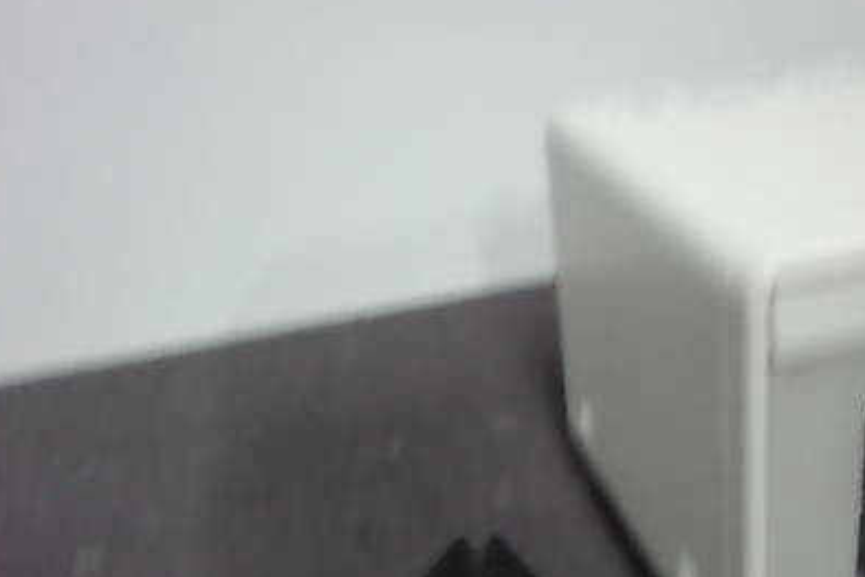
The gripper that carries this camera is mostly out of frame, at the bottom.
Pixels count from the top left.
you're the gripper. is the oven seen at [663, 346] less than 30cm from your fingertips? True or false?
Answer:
True.
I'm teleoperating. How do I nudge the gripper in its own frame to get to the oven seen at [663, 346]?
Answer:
6.3cm right, 5.9cm down and 22.0cm forward.
